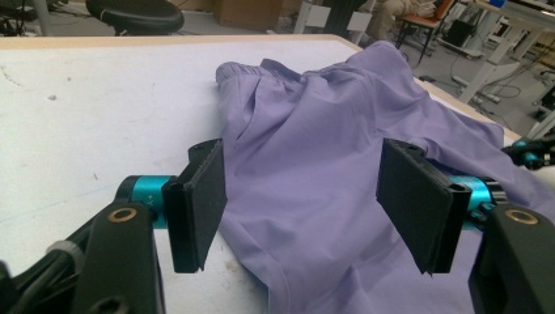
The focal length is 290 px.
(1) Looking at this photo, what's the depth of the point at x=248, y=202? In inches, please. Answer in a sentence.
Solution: The depth at the point at x=248, y=202 is 7.8 inches.
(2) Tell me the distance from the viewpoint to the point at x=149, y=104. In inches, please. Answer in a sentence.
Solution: The point at x=149, y=104 lies at roughly 10.3 inches from the camera.
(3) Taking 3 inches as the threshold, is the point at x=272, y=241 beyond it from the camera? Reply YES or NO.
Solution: YES.
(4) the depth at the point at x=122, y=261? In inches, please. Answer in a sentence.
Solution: From the lens, the point at x=122, y=261 is about 2.1 inches away.
